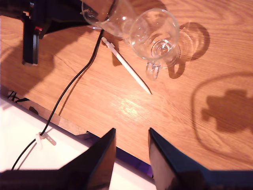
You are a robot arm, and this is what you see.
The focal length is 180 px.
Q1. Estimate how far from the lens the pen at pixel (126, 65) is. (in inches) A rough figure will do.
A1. About 14 inches.

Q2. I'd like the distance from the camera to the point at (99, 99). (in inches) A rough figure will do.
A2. Somewhere near 15 inches.

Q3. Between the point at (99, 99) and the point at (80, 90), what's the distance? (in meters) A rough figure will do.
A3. Roughly 0.05 meters in a straight line.

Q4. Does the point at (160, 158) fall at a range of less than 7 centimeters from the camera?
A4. No.

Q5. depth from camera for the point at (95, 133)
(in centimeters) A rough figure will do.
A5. 37 centimeters or so.

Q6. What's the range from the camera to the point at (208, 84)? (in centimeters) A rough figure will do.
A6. It's about 31 centimeters away.

